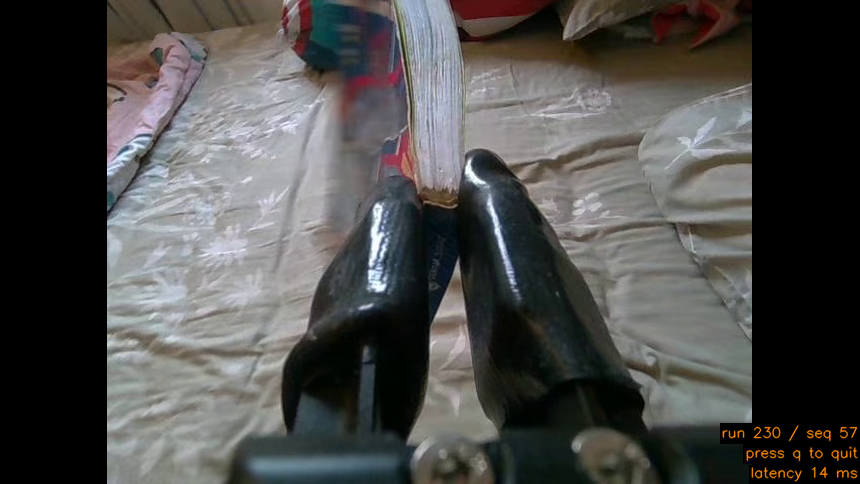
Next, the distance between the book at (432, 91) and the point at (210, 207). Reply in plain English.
Taking depth into account, the book at (432, 91) and the point at (210, 207) are 72.5 centimetres apart.
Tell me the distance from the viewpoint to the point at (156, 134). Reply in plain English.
Along the camera's viewing axis, the point at (156, 134) is 84.6 centimetres out.
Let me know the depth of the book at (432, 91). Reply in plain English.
The distance from the camera to the book at (432, 91) comes out to 8.5 centimetres.
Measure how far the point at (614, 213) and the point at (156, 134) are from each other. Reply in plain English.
The Euclidean distance from the point at (614, 213) to the point at (156, 134) measures 89.8 centimetres.
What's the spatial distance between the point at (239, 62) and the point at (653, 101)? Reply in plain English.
The Euclidean distance from the point at (239, 62) to the point at (653, 101) measures 100.9 centimetres.
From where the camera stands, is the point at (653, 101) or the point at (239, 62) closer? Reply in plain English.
Comparing how far the point at (653, 101) and the point at (239, 62) are from the camera, the nearer is the point at (653, 101).
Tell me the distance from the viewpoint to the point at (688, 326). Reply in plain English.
From the viewpoint of this photo, the point at (688, 326) is 43.0 centimetres away.
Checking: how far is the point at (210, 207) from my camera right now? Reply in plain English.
The point at (210, 207) has a depth from the camera of 70.3 centimetres.
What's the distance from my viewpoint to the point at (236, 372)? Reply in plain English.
The distance from the camera to the point at (236, 372) comes out to 48.1 centimetres.
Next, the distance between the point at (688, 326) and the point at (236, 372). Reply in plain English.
The point at (688, 326) and the point at (236, 372) sit about 51.7 centimetres from each other.
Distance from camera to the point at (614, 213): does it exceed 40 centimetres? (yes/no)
yes
